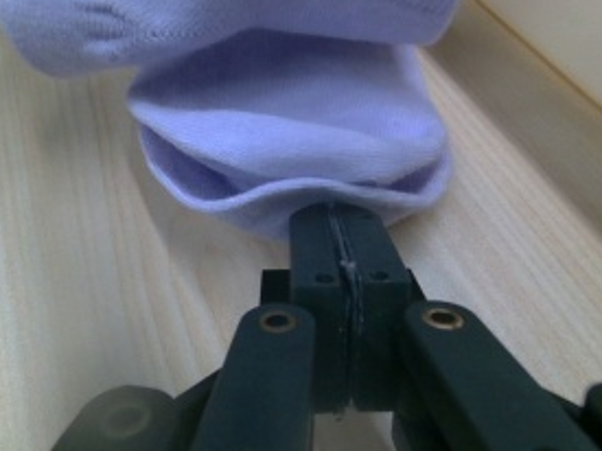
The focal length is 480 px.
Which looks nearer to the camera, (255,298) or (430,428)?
(430,428)

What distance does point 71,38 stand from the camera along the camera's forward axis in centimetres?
9.7

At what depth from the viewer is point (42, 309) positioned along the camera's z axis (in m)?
0.11

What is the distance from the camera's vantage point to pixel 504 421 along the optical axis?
0.05 m

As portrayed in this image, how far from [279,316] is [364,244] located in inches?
0.84

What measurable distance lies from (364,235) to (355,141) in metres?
0.02

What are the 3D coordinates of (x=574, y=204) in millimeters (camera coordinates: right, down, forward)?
(68, -5, 120)

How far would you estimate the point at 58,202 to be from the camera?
12.6cm

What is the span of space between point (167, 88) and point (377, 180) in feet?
0.15

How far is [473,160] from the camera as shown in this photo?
0.13 meters

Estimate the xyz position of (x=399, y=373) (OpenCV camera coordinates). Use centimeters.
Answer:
(1.5, 2.2, 7.3)

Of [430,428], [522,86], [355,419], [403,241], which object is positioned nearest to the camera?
[430,428]

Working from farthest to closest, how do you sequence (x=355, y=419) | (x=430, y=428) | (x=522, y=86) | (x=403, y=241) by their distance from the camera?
(x=522, y=86), (x=403, y=241), (x=355, y=419), (x=430, y=428)

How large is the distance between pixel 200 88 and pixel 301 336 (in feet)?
0.19

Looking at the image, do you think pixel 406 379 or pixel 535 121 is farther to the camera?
pixel 535 121

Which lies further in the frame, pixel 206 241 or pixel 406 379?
pixel 206 241

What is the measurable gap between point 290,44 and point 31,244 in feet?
0.27

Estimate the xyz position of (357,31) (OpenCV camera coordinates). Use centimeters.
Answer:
(1.2, -4.2, 10.4)

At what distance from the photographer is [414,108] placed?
0.10 meters

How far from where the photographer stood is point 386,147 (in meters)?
0.09

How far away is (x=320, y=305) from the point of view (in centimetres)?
7.1

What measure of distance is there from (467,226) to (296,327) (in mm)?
70

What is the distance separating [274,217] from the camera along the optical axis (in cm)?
9.4
